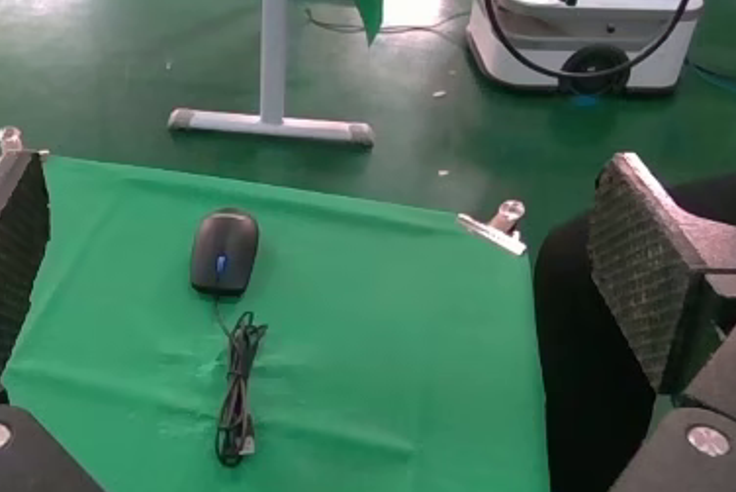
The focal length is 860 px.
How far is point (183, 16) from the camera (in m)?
3.195
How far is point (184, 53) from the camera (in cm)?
296.6
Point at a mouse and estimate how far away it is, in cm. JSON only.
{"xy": [226, 249], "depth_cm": 80.9}
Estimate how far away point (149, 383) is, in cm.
71.5
